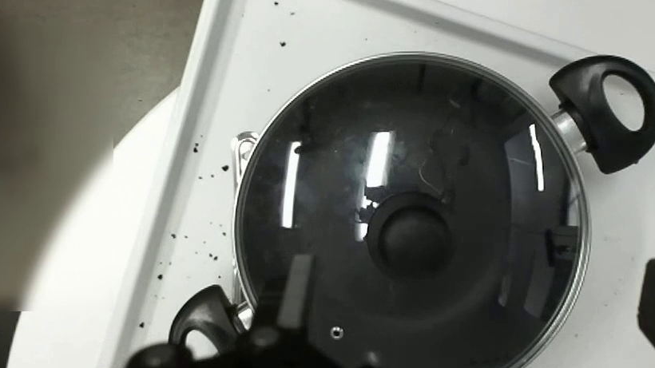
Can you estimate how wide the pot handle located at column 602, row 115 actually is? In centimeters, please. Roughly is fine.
6
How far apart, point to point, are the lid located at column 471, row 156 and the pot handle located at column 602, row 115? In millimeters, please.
104
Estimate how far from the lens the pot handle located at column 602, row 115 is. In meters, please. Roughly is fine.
0.40
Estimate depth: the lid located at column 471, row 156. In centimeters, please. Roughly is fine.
46
